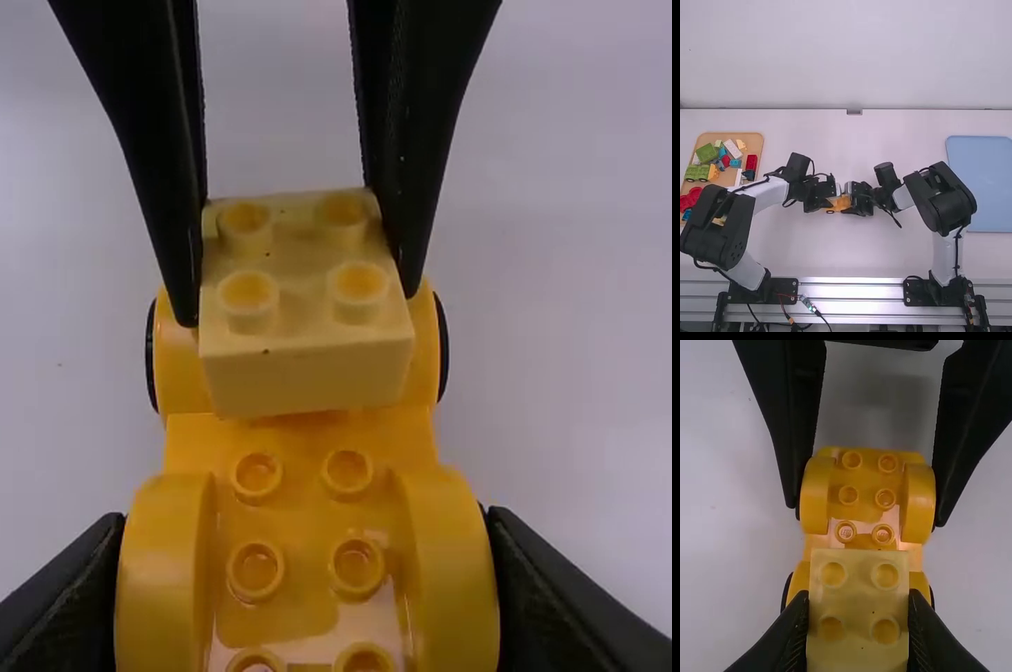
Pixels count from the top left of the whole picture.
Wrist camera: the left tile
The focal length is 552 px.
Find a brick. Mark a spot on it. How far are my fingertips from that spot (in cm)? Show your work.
Where the fingertips would meet: at (309, 543), depth ≈ 9.5 cm
Brick: at (306, 367), depth ≈ 8.4 cm
Ahead = object depth - fingertip depth = 8.4 - 9.5 = -1.1 cm
Right of the fingertips ≈ 0.0 cm
Down from the fingertips ≈ -3.1 cm
Distance = √(ahead² + right² + down²) = √((-1.1)² + 0.0² + (-3.1)²) = 3.3 cm
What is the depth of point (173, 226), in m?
0.083
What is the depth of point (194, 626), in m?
0.072
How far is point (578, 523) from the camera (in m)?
0.111
